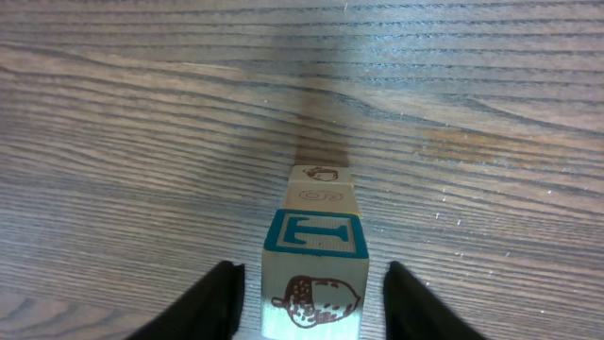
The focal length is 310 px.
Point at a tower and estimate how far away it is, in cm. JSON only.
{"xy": [313, 235], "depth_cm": 9.6}
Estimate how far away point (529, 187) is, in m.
0.17
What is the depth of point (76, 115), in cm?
17.2
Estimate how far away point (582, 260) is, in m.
0.17
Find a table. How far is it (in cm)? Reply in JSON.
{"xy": [112, 123], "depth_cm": 17.2}
